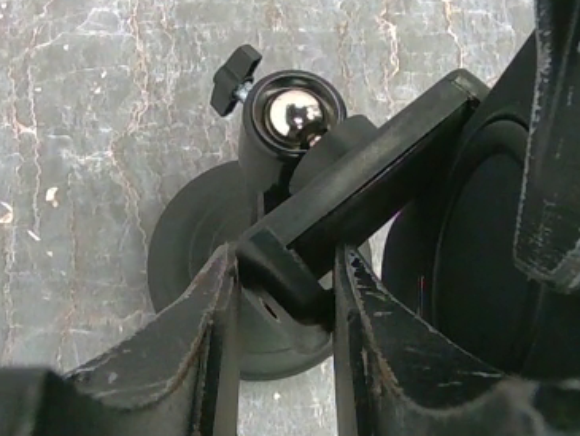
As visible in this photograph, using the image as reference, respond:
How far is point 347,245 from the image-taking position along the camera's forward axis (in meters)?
0.140

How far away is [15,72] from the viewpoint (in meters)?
0.348

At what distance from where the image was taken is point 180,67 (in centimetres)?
35.5

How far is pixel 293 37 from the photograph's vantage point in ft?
1.198

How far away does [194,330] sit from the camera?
95 mm

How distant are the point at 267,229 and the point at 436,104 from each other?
0.048m

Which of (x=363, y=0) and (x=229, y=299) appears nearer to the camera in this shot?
(x=229, y=299)

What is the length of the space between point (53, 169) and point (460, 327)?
0.888ft

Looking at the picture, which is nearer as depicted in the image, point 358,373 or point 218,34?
point 358,373

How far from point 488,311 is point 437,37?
0.296 metres

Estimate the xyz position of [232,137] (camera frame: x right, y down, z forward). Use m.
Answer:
(-0.032, -0.045, 0.344)

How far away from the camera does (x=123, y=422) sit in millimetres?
45

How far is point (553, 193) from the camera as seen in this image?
0.077 m

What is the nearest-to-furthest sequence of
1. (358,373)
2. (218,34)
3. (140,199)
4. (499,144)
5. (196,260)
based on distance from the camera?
(358,373), (499,144), (196,260), (140,199), (218,34)

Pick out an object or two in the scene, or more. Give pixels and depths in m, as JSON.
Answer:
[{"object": "ball joint", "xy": [293, 112], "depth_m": 0.152}]

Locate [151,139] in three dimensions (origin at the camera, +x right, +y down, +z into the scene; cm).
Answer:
(-7.6, -4.3, 34.1)

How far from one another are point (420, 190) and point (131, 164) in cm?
22.1

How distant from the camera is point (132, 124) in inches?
13.48
